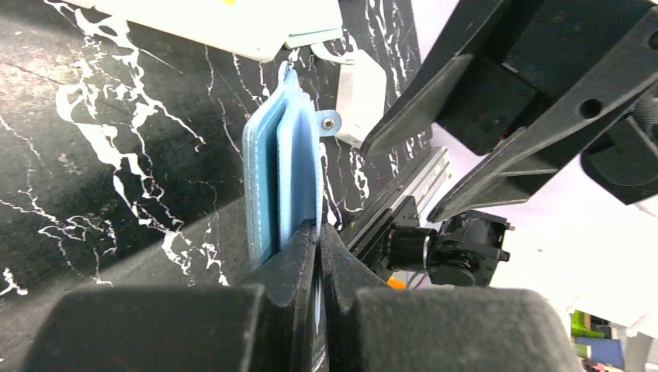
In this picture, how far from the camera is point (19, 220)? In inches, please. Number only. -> 6.6
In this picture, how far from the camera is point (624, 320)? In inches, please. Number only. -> 13.1
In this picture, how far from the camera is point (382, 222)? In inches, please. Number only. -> 18.5
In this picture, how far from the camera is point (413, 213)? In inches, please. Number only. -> 21.3
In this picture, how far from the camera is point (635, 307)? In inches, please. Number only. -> 12.8
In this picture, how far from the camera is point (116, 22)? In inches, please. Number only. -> 7.9
